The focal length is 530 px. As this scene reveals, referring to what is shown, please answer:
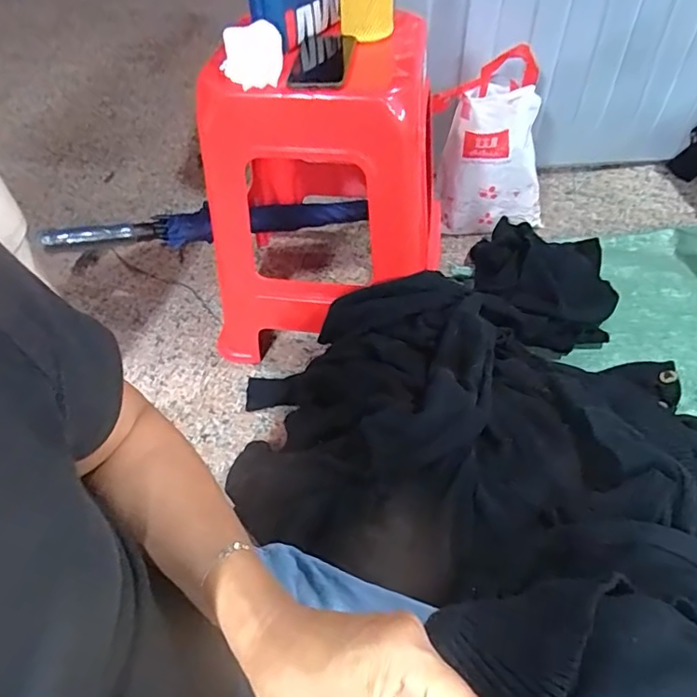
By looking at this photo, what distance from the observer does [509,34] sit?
3.481 ft

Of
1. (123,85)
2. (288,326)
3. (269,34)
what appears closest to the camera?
(269,34)

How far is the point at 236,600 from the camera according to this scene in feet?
0.92

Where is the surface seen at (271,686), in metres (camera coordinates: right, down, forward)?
(-0.036, 0.160, 0.252)

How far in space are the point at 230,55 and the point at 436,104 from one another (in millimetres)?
442

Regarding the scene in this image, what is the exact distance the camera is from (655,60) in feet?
3.75

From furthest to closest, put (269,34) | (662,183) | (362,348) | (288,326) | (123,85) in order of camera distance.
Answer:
(123,85) → (662,183) → (288,326) → (362,348) → (269,34)

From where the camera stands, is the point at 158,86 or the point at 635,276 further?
the point at 158,86

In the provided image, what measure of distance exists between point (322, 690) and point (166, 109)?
1.73 meters

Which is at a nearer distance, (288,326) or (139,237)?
(139,237)

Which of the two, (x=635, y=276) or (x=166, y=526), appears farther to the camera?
(x=635, y=276)

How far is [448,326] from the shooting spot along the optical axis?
0.83 meters

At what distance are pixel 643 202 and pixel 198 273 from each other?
103.7 centimetres

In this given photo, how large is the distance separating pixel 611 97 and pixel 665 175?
0.787 feet

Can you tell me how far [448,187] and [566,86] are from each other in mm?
411

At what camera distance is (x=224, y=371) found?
1.01 metres

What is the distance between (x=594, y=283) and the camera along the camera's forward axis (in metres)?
1.02

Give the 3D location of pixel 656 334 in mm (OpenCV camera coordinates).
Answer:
(580, -27, 999)

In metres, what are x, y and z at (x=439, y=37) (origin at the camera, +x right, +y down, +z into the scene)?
(0.186, -0.635, 1.085)

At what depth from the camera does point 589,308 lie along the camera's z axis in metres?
0.99

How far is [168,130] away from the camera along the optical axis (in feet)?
5.03

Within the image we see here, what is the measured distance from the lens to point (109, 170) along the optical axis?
1404 millimetres

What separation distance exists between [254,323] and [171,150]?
0.79m
